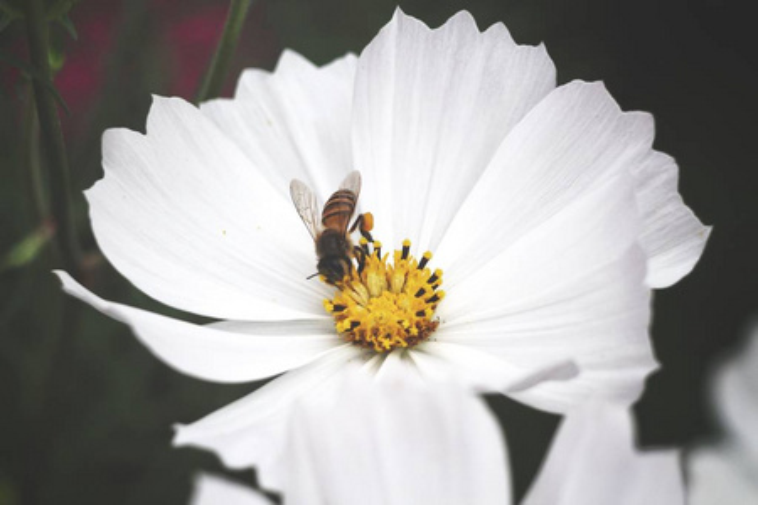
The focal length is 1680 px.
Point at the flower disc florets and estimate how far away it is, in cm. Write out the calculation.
Location: (388, 300)
Opposite edges: (337, 329), (440, 270)
Size in the image = sqrt((440 - 337)**2 + (329 - 270)**2) = 119 px
Actual size ~ 1.4 cm
Distance from the camera = focal length * actual size / size in the image = 1680 * 1.4 / 119 = 19.8 cm
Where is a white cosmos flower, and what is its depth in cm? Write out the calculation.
Location: (430, 182)
Opposite edges: (61, 273), (693, 217)
Size in the image = sqrt((693 - 61)**2 + (273 - 217)**2) = 634 px
Actual size ~ 7.4 cm
Distance from the camera = focal length * actual size / size in the image = 1680 * 7.4 / 634 = 19.6 cm
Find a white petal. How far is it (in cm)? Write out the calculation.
Location: (218, 342)
Opposite edges: (66, 292), (336, 345)
Size in the image = sqrt((336 - 66)**2 + (345 - 292)**2) = 275 px
Actual size ~ 3.0 cm
Distance from the camera = focal length * actual size / size in the image = 1680 * 3.0 / 275 = 18.3 cm
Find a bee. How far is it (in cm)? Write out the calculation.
Location: (334, 226)
Opposite edges: (304, 182), (344, 276)
Size in the image = sqrt((344 - 304)**2 + (276 - 182)**2) = 102 px
Actual size ~ 1.2 cm
Distance from the camera = focal length * actual size / size in the image = 1680 * 1.2 / 102 = 19.8 cm
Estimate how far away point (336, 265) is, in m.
0.202
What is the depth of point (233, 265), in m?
0.199
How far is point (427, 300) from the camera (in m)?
0.203
